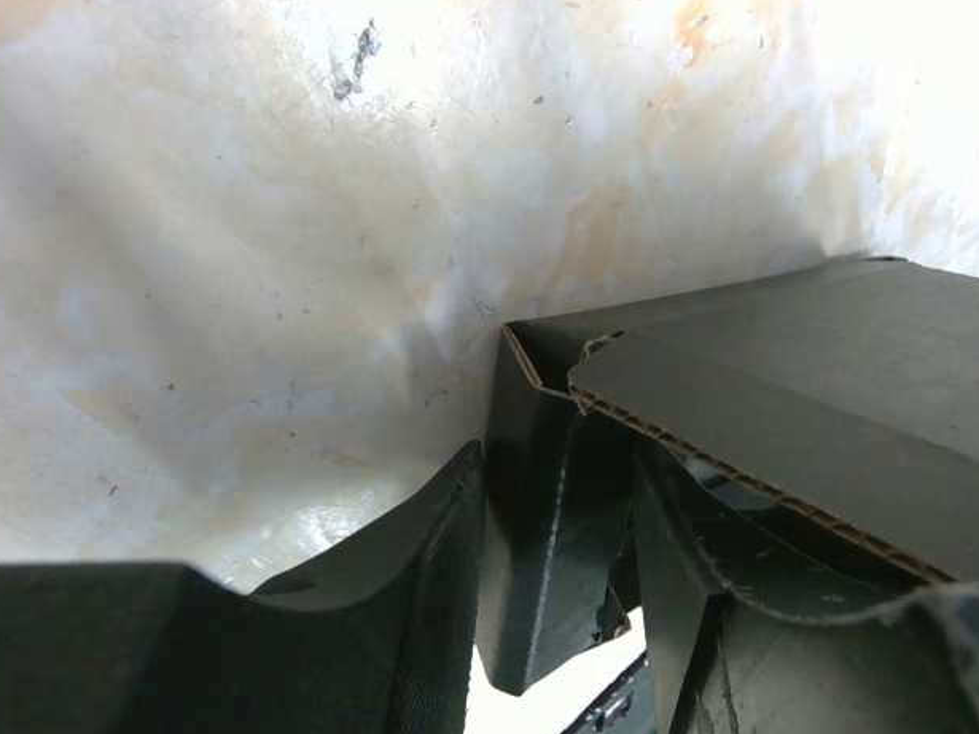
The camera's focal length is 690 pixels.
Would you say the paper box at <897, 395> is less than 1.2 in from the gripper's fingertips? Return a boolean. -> false
